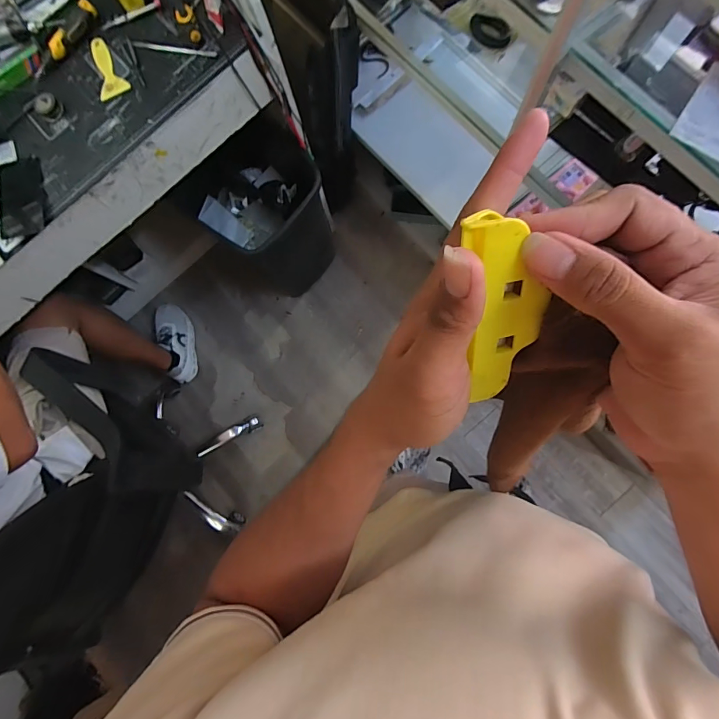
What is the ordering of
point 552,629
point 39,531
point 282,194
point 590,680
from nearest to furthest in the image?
point 590,680
point 552,629
point 39,531
point 282,194

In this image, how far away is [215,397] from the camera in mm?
1426

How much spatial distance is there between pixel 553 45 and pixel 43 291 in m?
0.957

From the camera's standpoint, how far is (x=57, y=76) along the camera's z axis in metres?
0.707

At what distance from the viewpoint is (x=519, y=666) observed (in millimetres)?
182

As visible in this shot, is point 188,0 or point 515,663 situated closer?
point 515,663

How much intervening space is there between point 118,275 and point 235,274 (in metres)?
0.352

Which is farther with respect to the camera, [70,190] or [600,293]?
[70,190]

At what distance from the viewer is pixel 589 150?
31.78 inches

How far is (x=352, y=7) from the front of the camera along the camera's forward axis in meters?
0.796

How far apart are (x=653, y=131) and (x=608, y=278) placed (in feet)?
1.820

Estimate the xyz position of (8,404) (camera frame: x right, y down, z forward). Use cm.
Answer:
(-55.5, 7.0, 63.5)

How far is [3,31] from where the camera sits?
0.677 m

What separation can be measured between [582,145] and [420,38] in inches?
24.19

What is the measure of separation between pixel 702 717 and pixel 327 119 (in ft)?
3.876

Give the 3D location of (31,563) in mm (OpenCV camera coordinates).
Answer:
(-452, 282, 554)

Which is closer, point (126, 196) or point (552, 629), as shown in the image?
point (552, 629)

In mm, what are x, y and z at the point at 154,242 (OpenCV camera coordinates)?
(-662, -376, 1295)

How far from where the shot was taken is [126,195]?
2.421 ft

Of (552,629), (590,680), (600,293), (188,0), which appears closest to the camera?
(600,293)

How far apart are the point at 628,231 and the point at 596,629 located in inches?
7.96

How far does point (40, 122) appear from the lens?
69.8cm

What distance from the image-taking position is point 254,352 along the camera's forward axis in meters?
1.435
